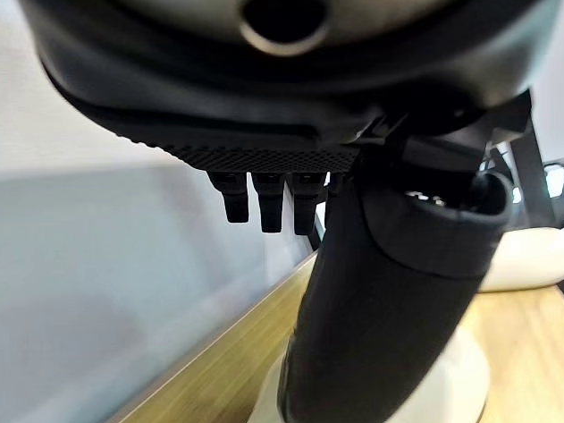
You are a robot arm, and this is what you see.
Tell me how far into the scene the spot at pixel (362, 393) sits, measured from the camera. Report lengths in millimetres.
About 73 millimetres from the camera.
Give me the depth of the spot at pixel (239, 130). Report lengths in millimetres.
Its depth is about 60 millimetres.
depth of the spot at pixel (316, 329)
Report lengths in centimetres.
Roughly 7.1 centimetres from the viewpoint.
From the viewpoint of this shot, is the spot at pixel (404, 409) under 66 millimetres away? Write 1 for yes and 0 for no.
0
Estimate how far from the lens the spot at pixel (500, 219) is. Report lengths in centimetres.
Around 5.0 centimetres.
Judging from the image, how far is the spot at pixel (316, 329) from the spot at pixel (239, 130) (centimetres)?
Around 5.4 centimetres.
